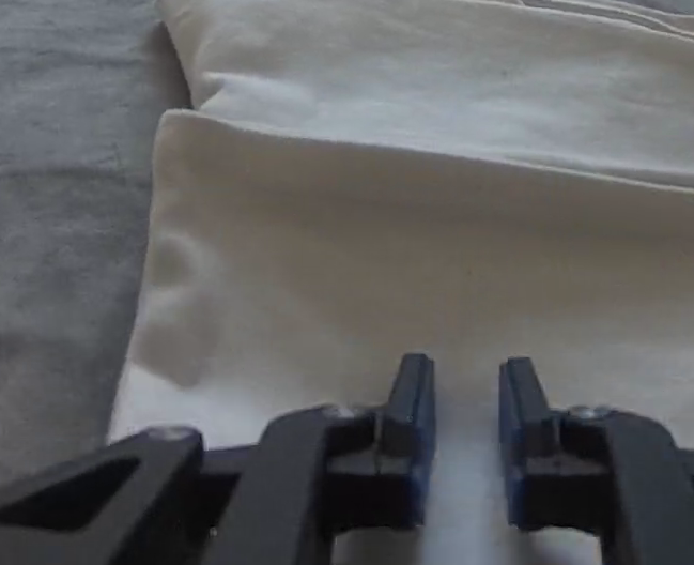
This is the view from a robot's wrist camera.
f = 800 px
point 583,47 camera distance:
27.0 centimetres
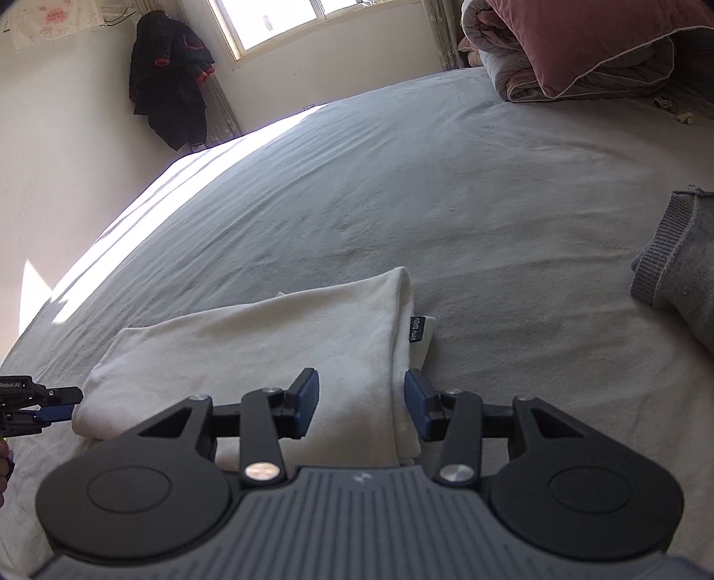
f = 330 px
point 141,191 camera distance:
182.8 centimetres
